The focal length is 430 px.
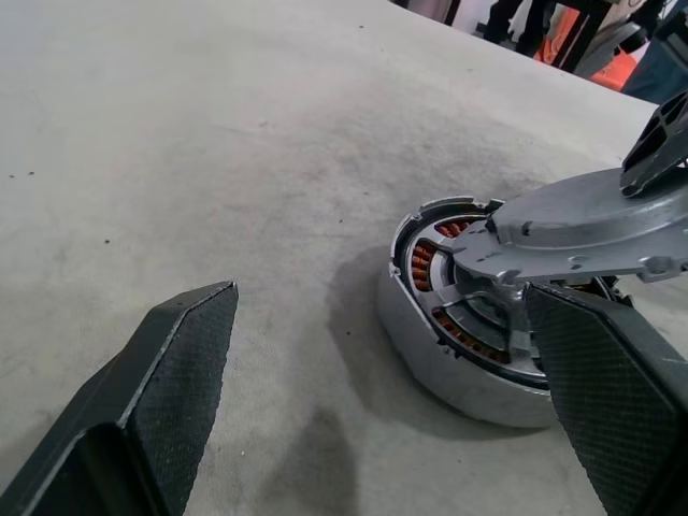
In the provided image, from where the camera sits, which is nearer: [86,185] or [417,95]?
[86,185]

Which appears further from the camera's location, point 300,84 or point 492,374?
point 300,84

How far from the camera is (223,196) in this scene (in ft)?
0.626

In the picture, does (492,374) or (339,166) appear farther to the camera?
(339,166)

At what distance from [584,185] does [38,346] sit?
18.8cm

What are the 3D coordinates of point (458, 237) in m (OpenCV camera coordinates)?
(0.045, -0.010, 0.167)

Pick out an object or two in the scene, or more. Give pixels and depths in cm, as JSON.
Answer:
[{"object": "housing", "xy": [452, 324], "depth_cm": 14.0}]

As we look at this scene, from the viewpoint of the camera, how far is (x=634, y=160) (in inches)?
5.33

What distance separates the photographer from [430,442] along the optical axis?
12.9cm

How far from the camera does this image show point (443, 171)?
25.5 centimetres

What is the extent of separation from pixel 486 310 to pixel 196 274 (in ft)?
0.341

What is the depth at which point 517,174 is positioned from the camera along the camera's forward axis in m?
0.276

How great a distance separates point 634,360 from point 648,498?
0.065ft

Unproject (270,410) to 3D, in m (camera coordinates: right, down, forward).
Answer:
(-0.022, 0.044, 0.124)

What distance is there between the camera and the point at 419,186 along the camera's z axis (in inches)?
9.31

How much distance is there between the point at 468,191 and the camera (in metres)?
0.245

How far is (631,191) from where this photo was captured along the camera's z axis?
0.127 metres
